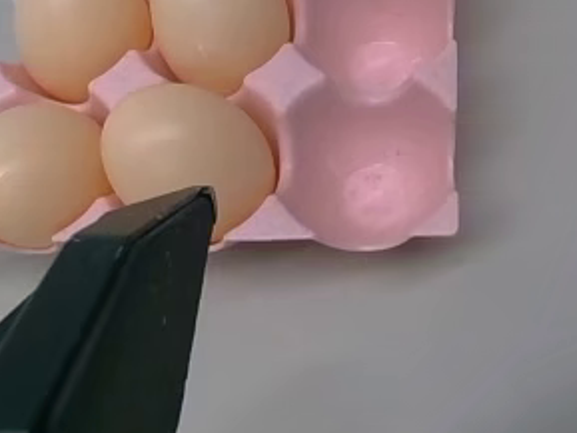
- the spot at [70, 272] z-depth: 76 mm
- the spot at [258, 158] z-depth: 201 mm
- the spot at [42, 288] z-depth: 74 mm
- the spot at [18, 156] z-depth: 205 mm
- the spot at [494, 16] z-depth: 240 mm
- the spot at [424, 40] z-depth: 227 mm
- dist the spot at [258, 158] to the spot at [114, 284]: 129 mm
